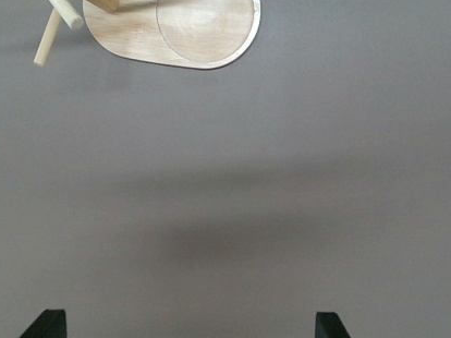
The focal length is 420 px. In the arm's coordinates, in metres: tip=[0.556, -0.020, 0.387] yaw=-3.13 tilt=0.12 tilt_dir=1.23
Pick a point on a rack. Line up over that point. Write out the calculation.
Rack: pixel (184, 8)
Where the gripper would land: (224, 146)
Offset right in the picture ≈ -0.045 m
Offset up in the picture ≈ 0.173 m
Picture right, in the arm's axes = (cos(yaw), sin(yaw)) = (cos(-3.13), sin(-3.13)) = (-1.000, -0.012)
Picture up, in the arm's axes = (-sin(yaw), cos(yaw)) = (0.012, -1.000)
Move = offset right · picture right + offset up · picture up = -0.045 · (-1.000, -0.012) + 0.173 · (0.012, -1.000) = (0.047, -0.172) m
New position = tip + move = (0.556, -0.020) + (0.047, -0.172) = (0.603, -0.192) m
Distance to move = √(0.047² + (-0.172)²) = 0.178 m
Already lined up (within 0.02 m)? 0.178 ≥ 0.02, so no
